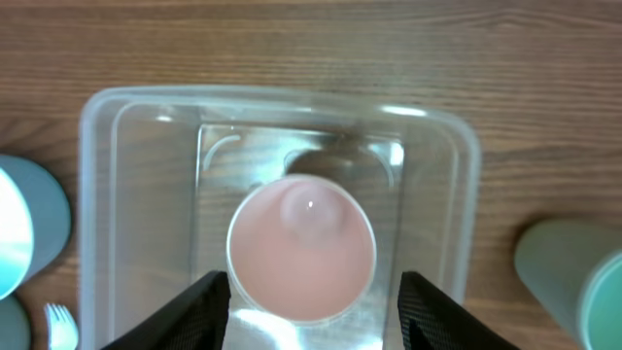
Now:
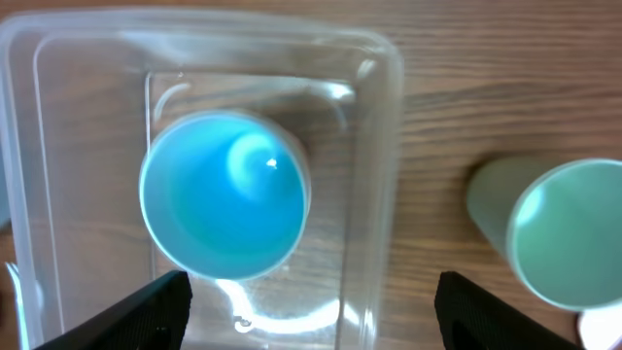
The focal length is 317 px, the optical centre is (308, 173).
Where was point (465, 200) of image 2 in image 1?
[512, 260]
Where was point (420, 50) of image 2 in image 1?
[469, 111]
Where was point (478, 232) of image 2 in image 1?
[526, 293]
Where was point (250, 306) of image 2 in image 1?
out of view
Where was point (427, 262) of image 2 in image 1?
hidden
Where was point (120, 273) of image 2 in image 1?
hidden
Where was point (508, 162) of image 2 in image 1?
[562, 227]
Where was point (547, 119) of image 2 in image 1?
[598, 182]
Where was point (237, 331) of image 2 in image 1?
out of view
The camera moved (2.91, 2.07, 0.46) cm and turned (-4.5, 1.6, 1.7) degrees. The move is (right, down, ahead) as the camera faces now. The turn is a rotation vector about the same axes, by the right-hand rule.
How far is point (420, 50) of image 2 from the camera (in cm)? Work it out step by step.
In image 1: (469, 111)
Lens distortion: small
Corrected for the turn = (469, 111) rotated by (4.5, -1.6, -1.7) degrees = (459, 81)
Shift in x = 459 - 420 = 39 px
Pixels from centre = 459 - 308 = 151 px
Depth = (focal length × move right - pixels from centre × move ahead) / shift = (317 × 2.91 - 151 × 0.46) / 39 = (922.47 - 69.46) / 39 = 853.01 / 39 = 21.9 cm
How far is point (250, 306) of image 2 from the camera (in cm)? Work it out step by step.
In image 1: out of view, so can't triangulate
Depth ≈ 26.8 cm
